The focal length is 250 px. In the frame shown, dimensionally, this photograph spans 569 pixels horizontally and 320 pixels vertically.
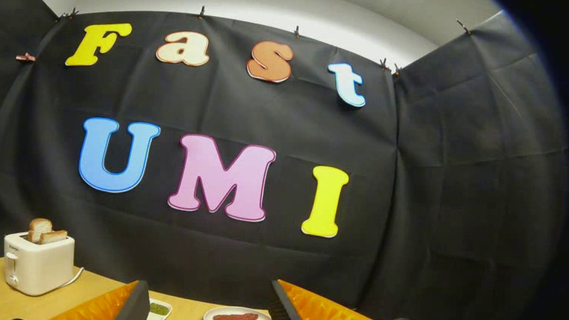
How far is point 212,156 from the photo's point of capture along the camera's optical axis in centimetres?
83.3

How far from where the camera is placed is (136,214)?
72.4 centimetres

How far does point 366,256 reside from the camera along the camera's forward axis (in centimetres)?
88.2

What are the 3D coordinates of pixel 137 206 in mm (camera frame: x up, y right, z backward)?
(-184, -503, -732)

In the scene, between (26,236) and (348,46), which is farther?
(348,46)

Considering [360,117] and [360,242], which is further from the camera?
[360,117]

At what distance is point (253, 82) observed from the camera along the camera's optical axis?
960 millimetres

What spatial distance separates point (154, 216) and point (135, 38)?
0.96m

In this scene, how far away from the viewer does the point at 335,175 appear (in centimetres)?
92.4

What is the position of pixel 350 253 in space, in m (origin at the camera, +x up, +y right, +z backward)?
(-0.390, 0.275, -0.869)

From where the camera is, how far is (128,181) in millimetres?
747

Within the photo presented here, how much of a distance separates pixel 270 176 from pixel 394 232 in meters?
0.56

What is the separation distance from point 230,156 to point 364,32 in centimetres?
127.3

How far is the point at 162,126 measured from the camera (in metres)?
0.82

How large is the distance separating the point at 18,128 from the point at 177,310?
1.21m

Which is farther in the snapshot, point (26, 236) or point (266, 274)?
point (266, 274)

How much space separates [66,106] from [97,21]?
661 millimetres

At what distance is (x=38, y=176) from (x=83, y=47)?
791 mm

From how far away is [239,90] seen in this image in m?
0.94

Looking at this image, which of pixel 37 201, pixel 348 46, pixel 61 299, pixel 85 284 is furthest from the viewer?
pixel 348 46

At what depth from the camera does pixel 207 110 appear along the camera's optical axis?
88.0 cm

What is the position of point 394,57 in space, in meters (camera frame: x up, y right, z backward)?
(0.717, 0.728, -1.307)

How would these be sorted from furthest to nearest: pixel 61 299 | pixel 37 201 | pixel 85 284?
1. pixel 37 201
2. pixel 85 284
3. pixel 61 299
